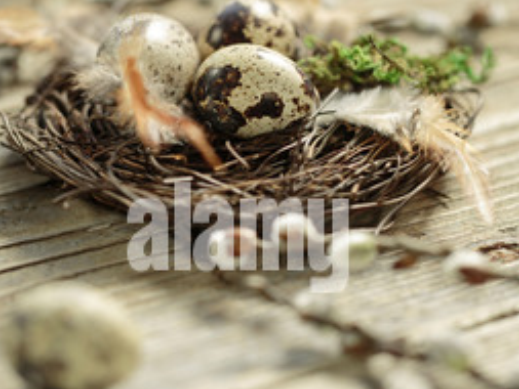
What does the egg in nest at (251, 93) measure across?
2.4 cm
In this image, is the feather in nest at (415, 134) narrower than 3 cm?
Yes
How long is the moss clump at its longest point?
5.1 cm
